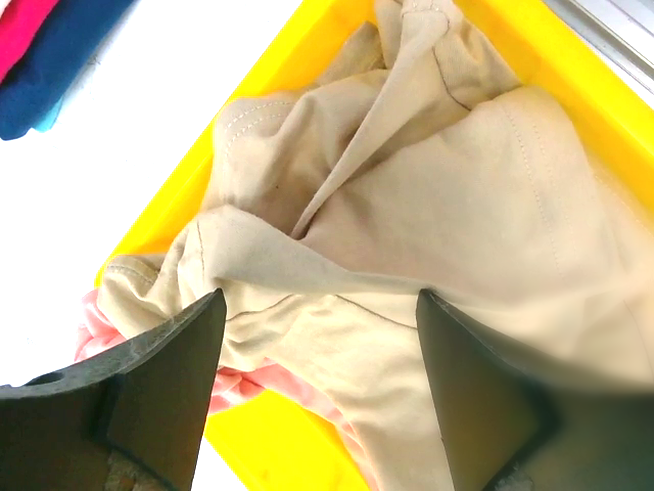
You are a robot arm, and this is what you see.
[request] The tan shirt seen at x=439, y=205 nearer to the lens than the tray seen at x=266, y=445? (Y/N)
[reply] Y
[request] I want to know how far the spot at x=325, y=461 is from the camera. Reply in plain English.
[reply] The depth is 0.242 meters.
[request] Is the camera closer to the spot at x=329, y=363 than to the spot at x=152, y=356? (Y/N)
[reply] N
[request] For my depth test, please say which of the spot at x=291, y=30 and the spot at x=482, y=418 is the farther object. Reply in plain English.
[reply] The spot at x=291, y=30 is deeper.
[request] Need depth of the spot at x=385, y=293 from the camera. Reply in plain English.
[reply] 0.150 meters or so.
